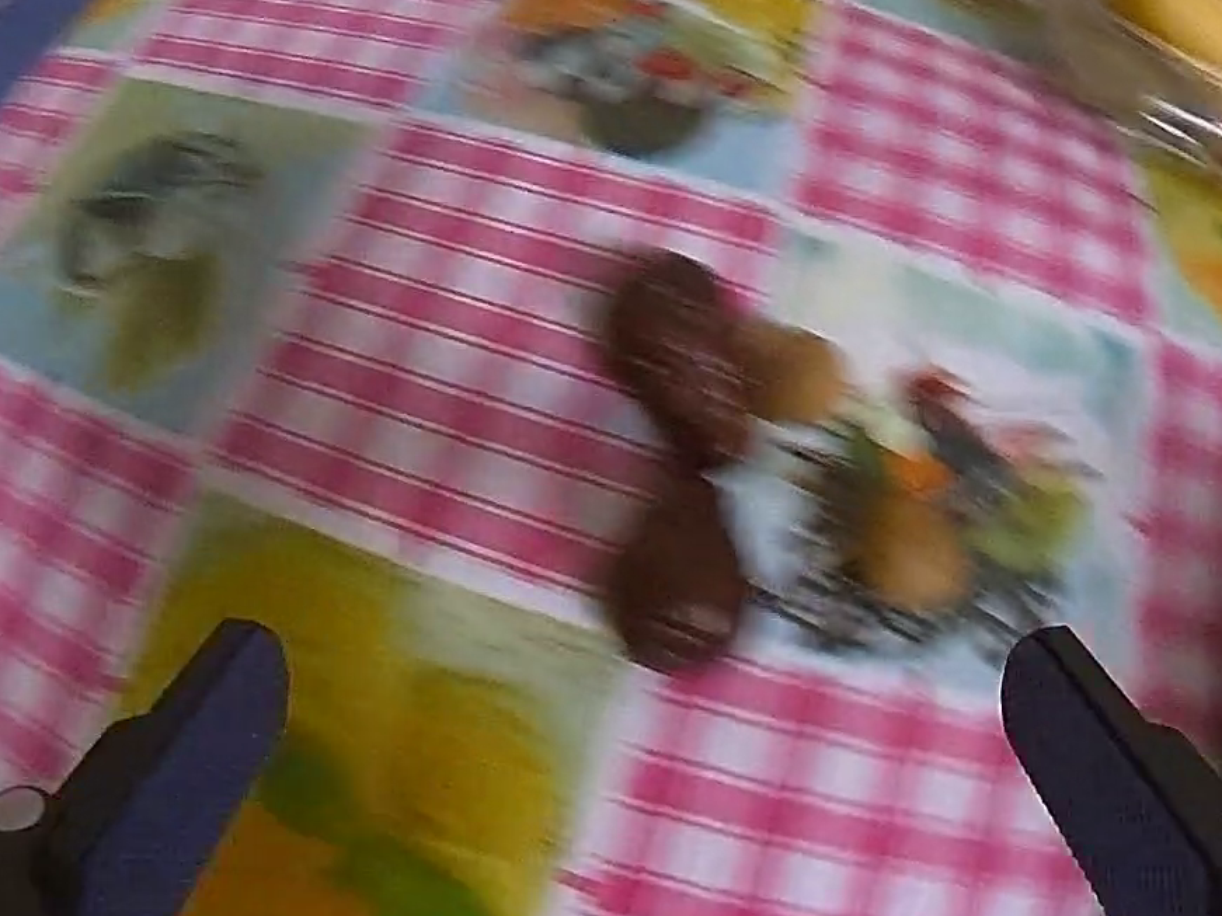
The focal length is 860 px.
(1) Could you tell me whether the dark wrinkled fruit at [674, 591] would fit into a gap 2 in wide? Reply YES or NO.
Solution: YES.
(2) Give the depth of the dark wrinkled fruit at [674, 591] relative to the camera.
Solution: 6.7 in.
